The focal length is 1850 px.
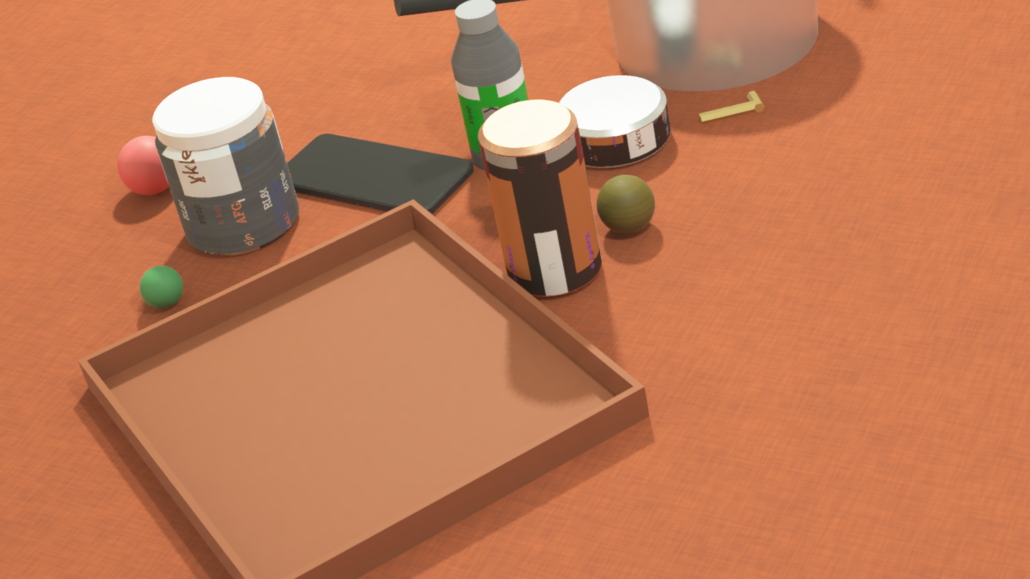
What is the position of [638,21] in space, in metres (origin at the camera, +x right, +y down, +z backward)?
(0.095, -0.208, -1.434)

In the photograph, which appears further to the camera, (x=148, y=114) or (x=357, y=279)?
(x=148, y=114)

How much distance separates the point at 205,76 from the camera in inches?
63.28

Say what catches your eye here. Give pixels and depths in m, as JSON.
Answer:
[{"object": "phone", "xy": [376, 173], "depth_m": 1.413}, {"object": "tray", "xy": [357, 400], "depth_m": 1.200}]

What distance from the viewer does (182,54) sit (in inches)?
64.87

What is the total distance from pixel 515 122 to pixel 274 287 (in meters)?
0.222

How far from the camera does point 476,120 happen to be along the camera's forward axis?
1.378 metres

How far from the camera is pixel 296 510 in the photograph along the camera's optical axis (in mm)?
1124

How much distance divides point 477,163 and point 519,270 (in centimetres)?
18.1

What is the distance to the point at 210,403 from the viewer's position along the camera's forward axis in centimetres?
122.5

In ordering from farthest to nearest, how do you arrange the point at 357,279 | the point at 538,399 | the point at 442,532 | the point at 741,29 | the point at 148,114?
the point at 148,114 > the point at 741,29 > the point at 357,279 > the point at 538,399 > the point at 442,532

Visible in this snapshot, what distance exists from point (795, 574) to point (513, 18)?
28.27 inches

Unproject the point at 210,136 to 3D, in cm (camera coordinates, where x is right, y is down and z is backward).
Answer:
(-21.5, -10.8, -130.7)

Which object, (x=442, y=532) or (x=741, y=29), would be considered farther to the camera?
(x=741, y=29)

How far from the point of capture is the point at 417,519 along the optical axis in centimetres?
107.6

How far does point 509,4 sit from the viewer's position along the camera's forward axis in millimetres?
1620

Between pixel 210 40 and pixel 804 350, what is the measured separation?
72.1cm

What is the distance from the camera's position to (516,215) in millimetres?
1220
